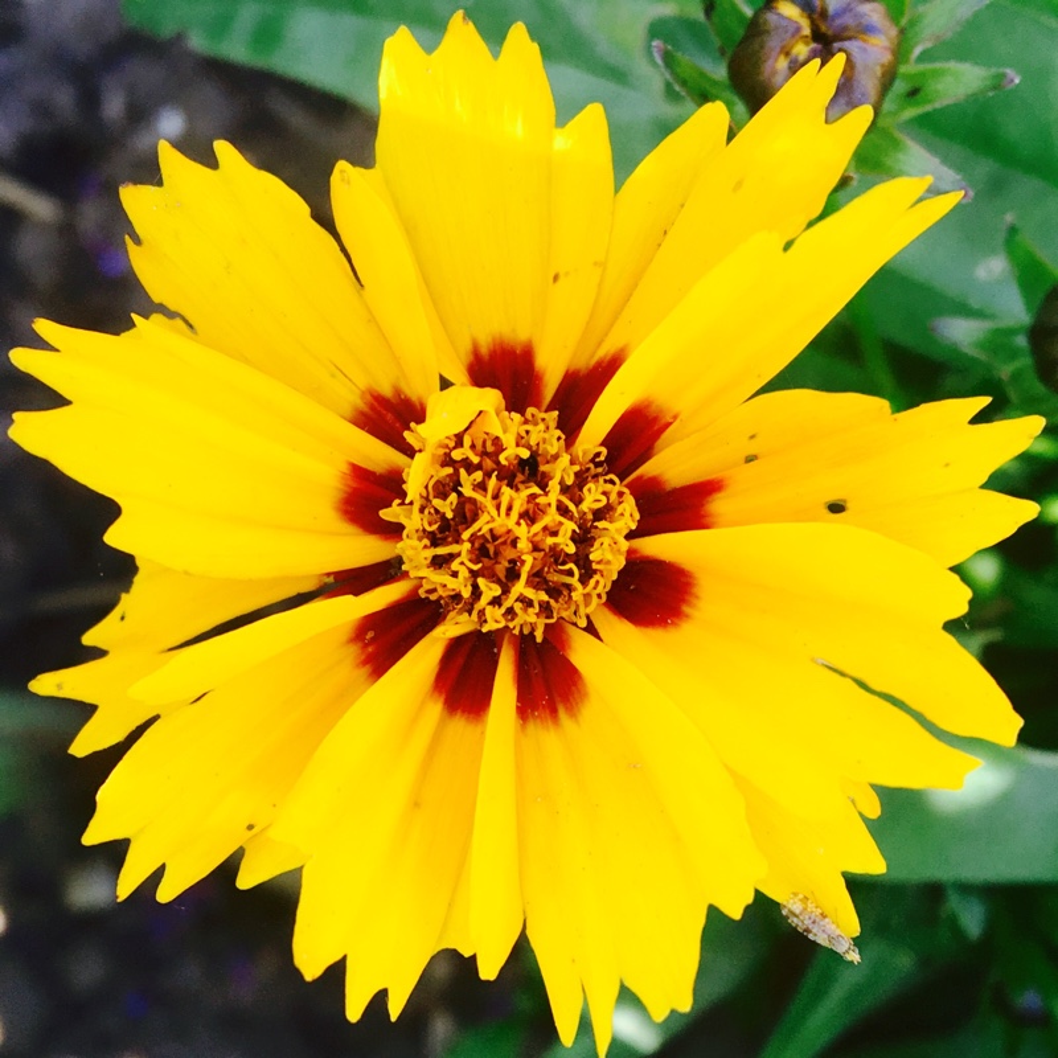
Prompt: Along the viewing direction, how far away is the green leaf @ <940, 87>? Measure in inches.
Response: around 3.7 inches

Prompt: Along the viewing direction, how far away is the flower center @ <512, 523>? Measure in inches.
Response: around 3.6 inches

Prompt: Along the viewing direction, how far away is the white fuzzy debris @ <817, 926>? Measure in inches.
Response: around 3.6 inches

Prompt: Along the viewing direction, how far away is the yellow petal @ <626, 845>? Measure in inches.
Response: around 3.5 inches

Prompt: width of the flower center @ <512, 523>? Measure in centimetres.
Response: around 1.2 centimetres

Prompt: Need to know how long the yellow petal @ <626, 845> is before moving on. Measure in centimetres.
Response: around 2.0 centimetres

